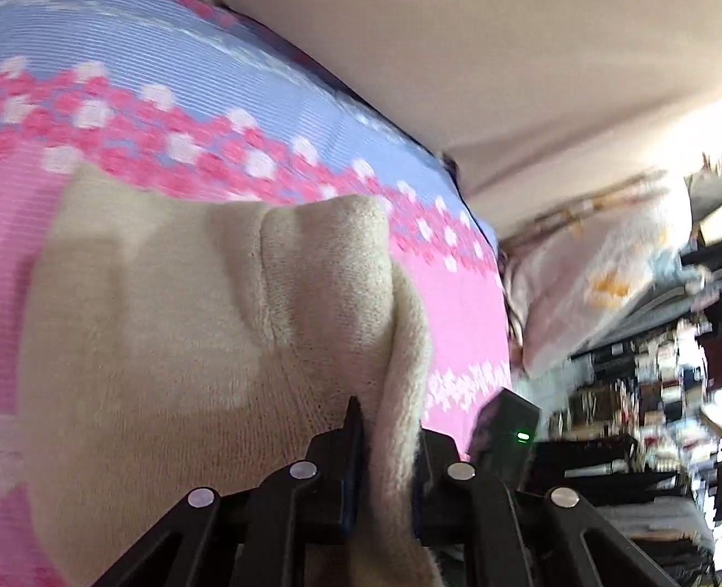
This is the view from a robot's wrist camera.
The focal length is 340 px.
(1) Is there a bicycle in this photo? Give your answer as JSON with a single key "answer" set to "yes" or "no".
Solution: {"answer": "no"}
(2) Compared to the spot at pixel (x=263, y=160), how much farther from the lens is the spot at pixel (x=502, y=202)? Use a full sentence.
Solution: Relative to the camera, the spot at pixel (x=502, y=202) is deeper than the spot at pixel (x=263, y=160) by 333 mm.
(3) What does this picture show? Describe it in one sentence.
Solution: A black gripper is at a piece of beige knitted fabric lying on a pink and blue floral-patterned cloth, with a plastic-wrapped item and stacks of folded fabric in the background.
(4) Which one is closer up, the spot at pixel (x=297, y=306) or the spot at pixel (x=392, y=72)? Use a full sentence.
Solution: Measured from the camera, the closer of the spot at pixel (x=297, y=306) and the spot at pixel (x=392, y=72) is the spot at pixel (x=297, y=306).
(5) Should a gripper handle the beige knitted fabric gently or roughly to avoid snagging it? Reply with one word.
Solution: Gently
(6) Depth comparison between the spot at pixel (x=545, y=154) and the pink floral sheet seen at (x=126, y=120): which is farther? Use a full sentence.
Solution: Between the spot at pixel (x=545, y=154) and the pink floral sheet seen at (x=126, y=120), the one lying at greater depth is the spot at pixel (x=545, y=154).
